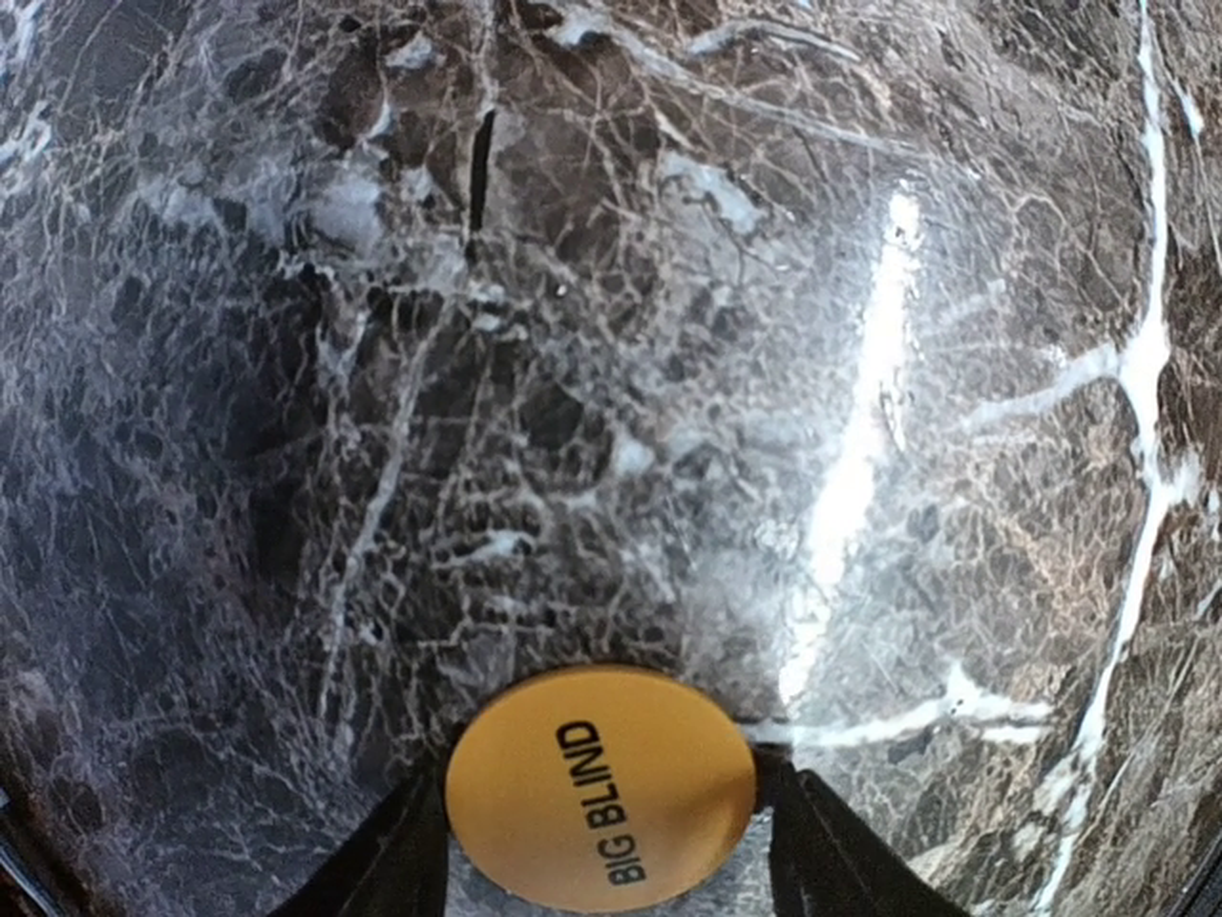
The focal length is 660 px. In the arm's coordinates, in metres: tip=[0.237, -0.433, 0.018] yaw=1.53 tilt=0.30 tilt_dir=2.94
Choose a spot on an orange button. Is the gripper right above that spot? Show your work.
Orange button: at (600, 788)
Spot straight below the gripper: (610, 808)
Error right in the image ≈ -0.001 m
Error up in the image ≈ 0.005 m
Image right, in the arm's axes = (cos(yaw), sin(yaw)) = (cos(1.53), sin(1.53)) = (0.041, 0.999)
Image up, in the arm's axes = (-sin(yaw), cos(yaw)) = (-0.999, 0.041)
Move = error right × image right + error up × image up = -0.001 × (0.041, 0.999) + 0.005 × (-0.999, 0.041) = (-0.005, -0.001) m
Target = tip + move = (0.237, -0.433) + (-0.005, -0.001) = (0.232, -0.434) m
Length of the move = √((-0.005)² + (-0.001)²) = 0.005 m
Lined up (within 0.02 m)? 0.005 < 0.02, so yes
